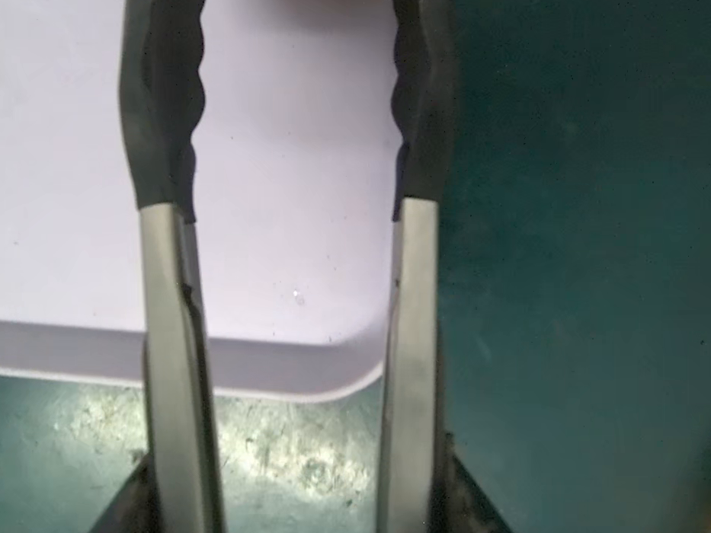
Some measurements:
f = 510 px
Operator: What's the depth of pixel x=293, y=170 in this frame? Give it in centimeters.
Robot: Around 15.6cm.
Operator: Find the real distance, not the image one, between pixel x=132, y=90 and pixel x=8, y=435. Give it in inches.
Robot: Around 6.5in.
